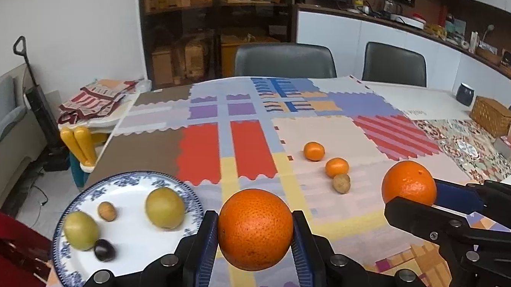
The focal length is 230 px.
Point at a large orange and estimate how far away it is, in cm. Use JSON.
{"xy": [255, 220], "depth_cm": 9.4}
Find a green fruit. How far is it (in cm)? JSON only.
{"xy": [164, 207], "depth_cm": 24.4}
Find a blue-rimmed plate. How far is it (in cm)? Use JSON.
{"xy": [141, 243], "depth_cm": 24.4}
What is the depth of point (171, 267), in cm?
7.1
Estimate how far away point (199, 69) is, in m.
1.32
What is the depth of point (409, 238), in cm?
24.9
